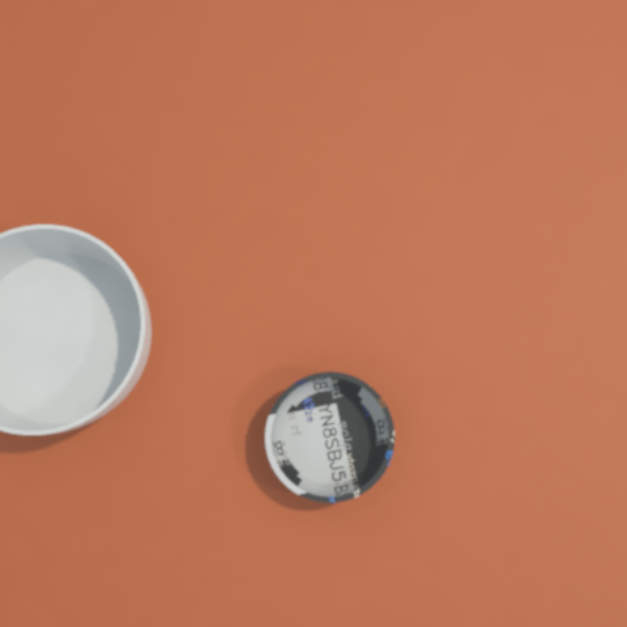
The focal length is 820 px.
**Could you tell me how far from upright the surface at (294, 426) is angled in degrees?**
90 deg

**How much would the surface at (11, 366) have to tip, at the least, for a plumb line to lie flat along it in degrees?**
90 deg

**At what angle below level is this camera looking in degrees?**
80 deg

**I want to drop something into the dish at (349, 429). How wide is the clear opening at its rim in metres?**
0.046 m

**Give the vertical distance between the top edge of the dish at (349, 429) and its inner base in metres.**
0.013 m

